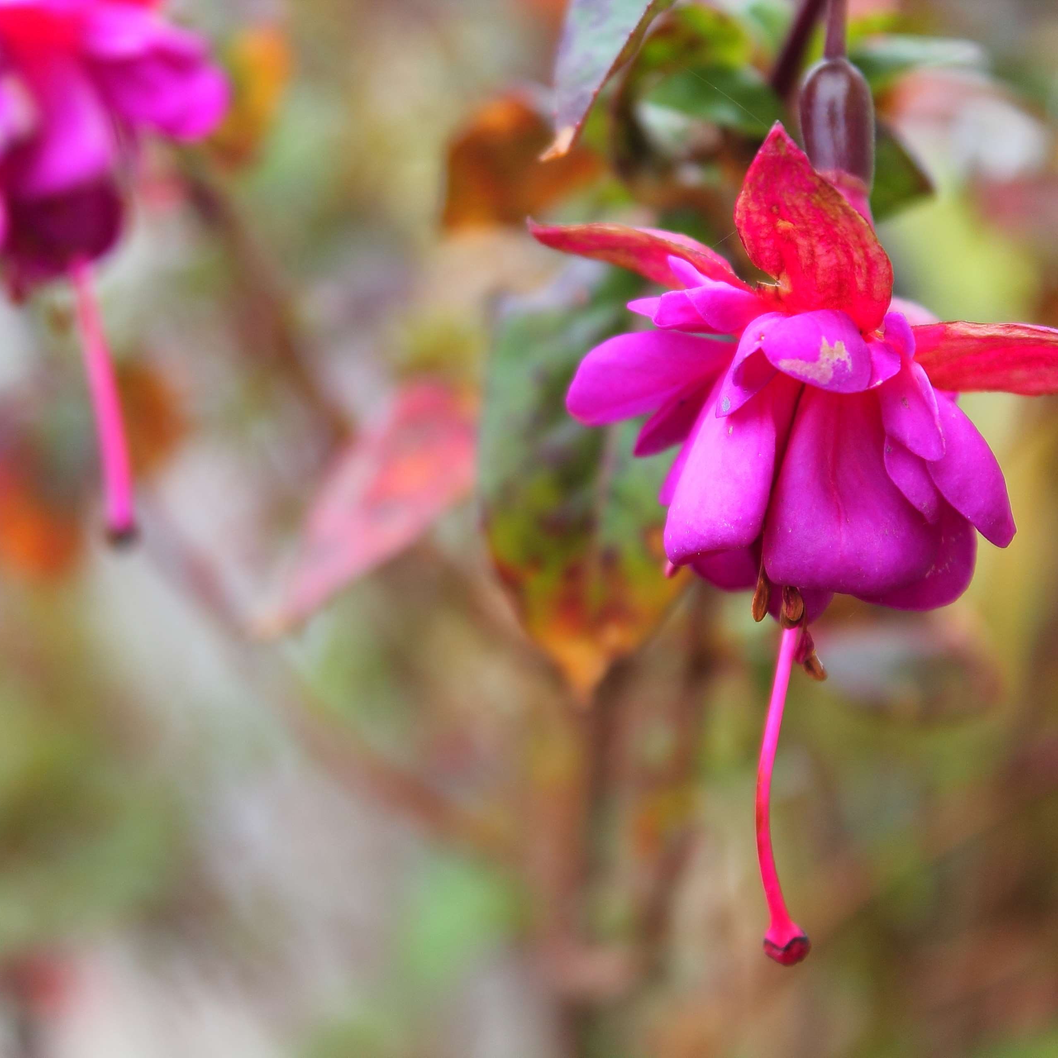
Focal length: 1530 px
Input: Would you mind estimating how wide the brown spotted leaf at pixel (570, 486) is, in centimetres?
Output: Best guess: 2.0 cm.
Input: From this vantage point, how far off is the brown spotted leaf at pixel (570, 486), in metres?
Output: 0.163 m.
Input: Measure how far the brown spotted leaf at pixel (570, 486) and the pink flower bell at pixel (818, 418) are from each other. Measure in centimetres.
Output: Approximately 3.8 cm.
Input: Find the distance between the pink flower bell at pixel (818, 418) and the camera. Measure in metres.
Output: Somewhere near 0.129 m.
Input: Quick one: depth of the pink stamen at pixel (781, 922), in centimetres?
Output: Looks like 12.7 cm.
